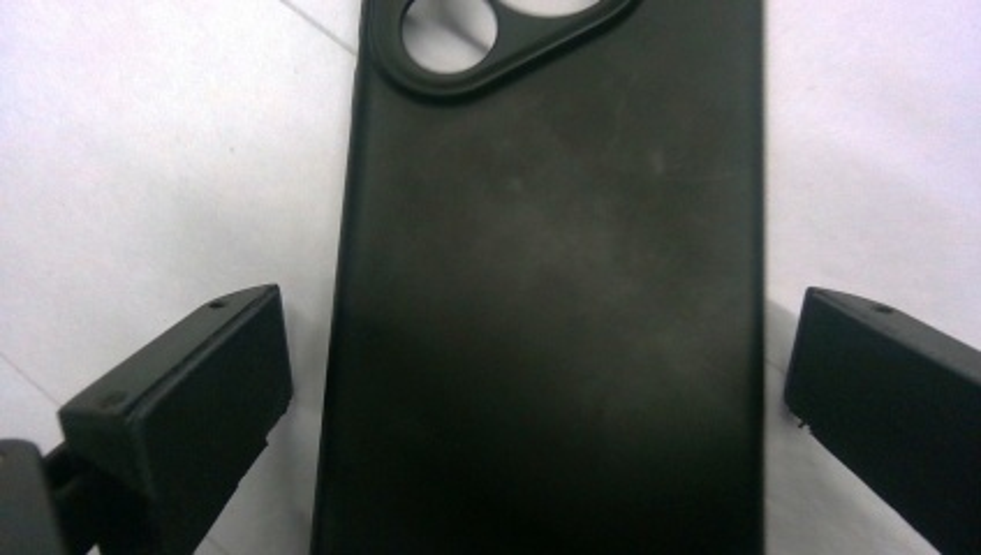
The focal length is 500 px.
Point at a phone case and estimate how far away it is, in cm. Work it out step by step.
Pixel: (544, 287)
Edges: (338, 277), (762, 277)
Span in pixels = 762 - 338 = 424 px
Physical span ≈ 7.7 cm
Depth = focal length × physical span / span in pixels = 500 × 7.7 / 424 = 9.1 cm
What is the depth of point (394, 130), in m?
0.09
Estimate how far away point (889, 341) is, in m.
0.06
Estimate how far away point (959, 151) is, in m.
0.10
